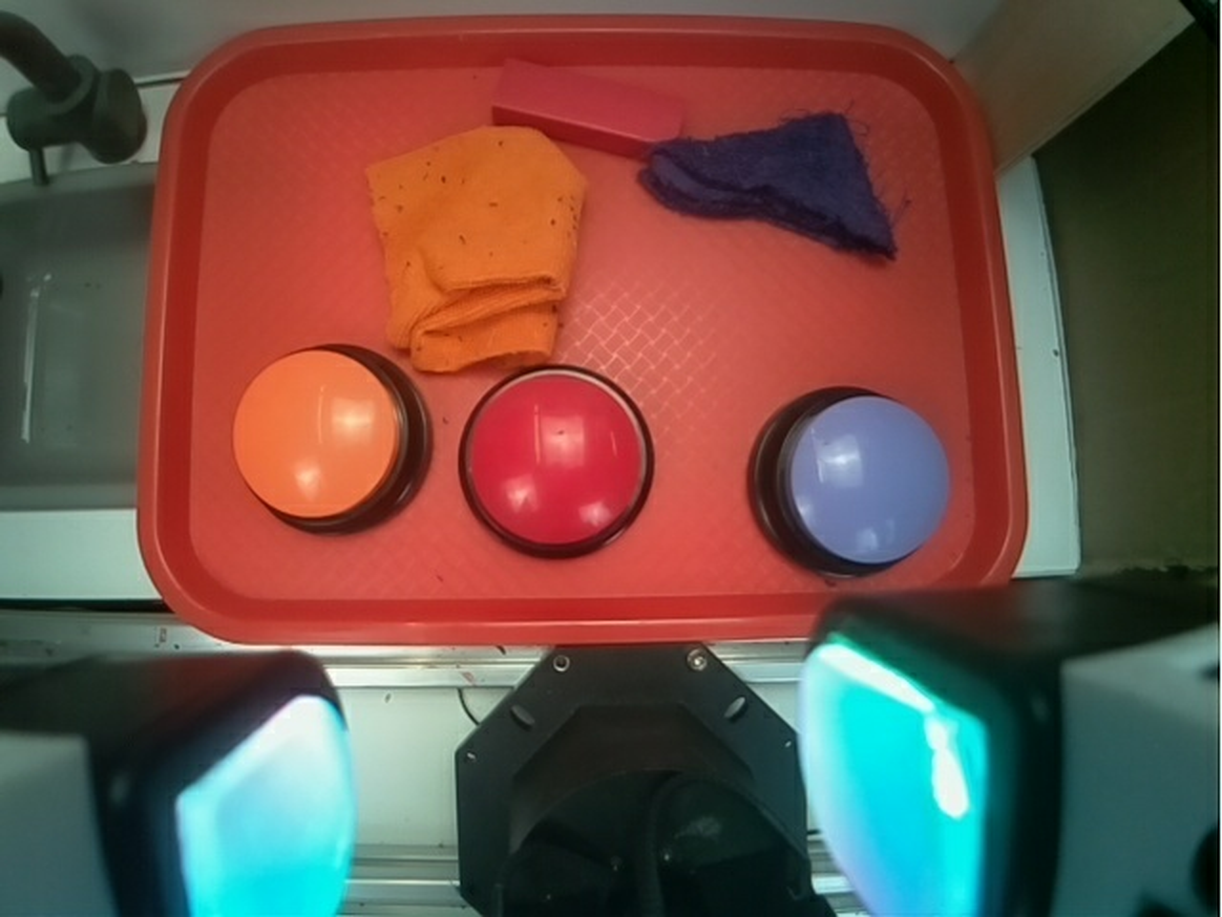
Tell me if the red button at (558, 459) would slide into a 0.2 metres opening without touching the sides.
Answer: Yep.
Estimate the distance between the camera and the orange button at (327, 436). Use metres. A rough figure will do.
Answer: 0.27
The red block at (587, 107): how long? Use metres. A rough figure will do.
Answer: 0.09
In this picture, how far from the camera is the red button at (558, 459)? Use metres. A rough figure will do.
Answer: 0.27
